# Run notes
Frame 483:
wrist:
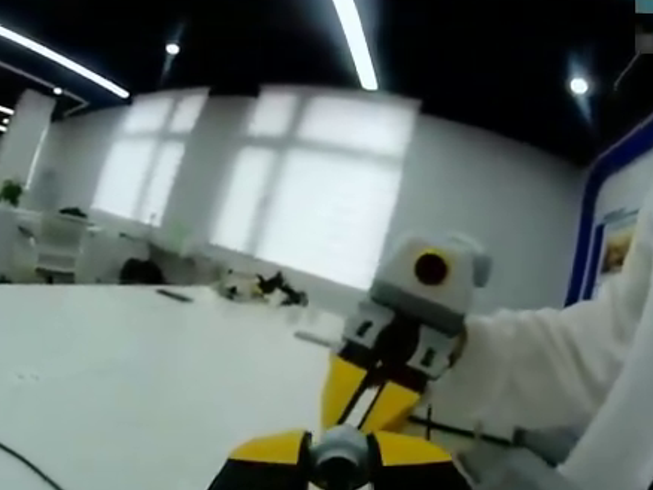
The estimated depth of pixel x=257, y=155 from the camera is 2.84m.
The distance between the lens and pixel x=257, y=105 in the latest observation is 2.92m.
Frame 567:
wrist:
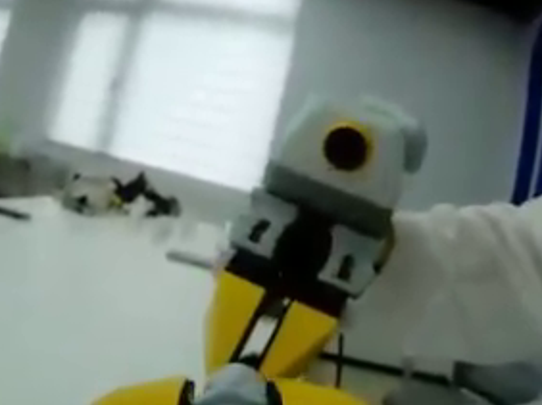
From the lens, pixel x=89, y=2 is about 2.49m away.
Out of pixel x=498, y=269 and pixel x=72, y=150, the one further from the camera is pixel x=72, y=150.
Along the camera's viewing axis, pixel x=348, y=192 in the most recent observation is 0.22m out.
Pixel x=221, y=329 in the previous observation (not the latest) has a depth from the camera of 1.05m.
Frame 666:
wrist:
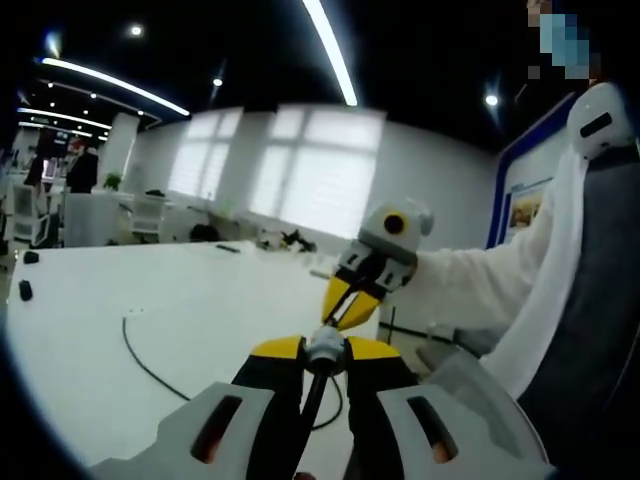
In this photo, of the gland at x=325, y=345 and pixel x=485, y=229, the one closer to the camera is the gland at x=325, y=345.
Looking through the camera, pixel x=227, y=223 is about 2.39m away.
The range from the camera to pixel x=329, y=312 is 0.19m.
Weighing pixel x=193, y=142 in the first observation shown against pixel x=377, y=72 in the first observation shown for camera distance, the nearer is pixel x=377, y=72 in the first observation shown.
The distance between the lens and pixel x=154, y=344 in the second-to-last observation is 0.67m.
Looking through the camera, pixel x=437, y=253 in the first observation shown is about 0.22m away.
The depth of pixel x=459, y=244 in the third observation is 2.14m.
